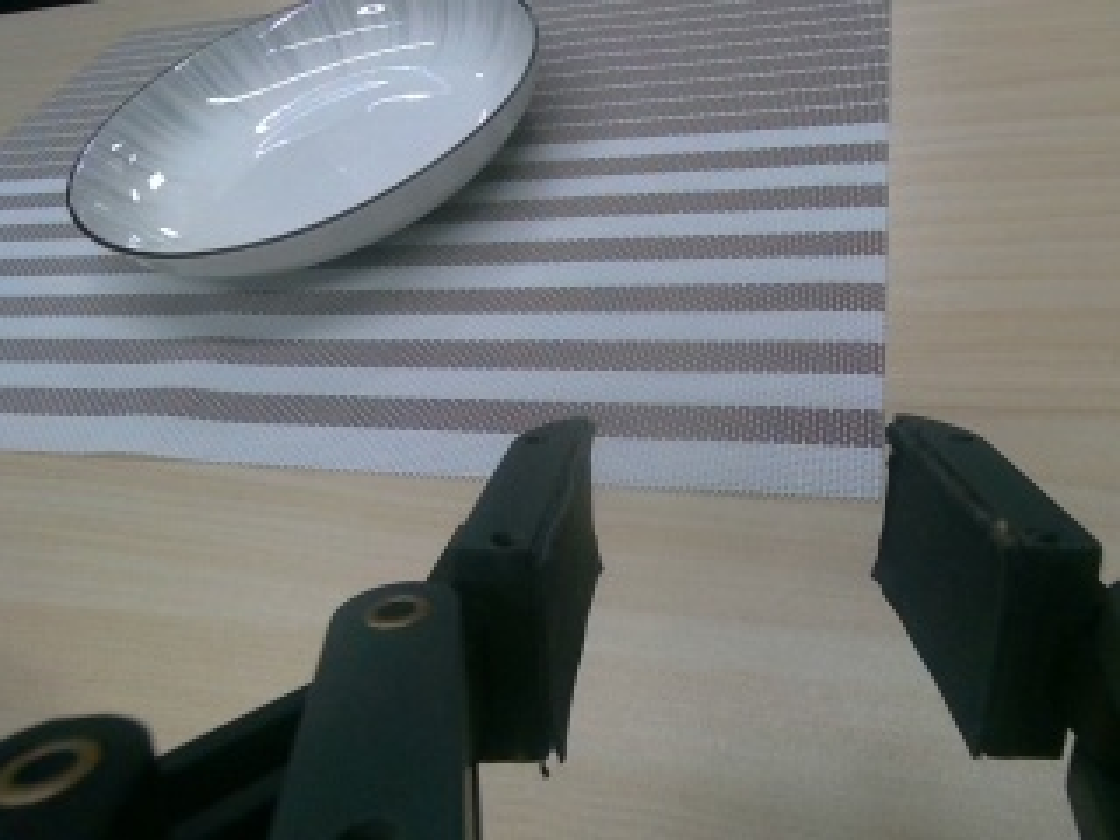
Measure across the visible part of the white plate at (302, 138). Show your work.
Actual size ≈ 17.2 cm
Opposite edges: (77, 227), (532, 45)
Size in pixels = sqrt((532 - 77)^2 + (227 - 45)^2) = 490 px
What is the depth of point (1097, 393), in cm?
18.4
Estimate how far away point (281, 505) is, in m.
0.21
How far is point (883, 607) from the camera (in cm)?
16.2
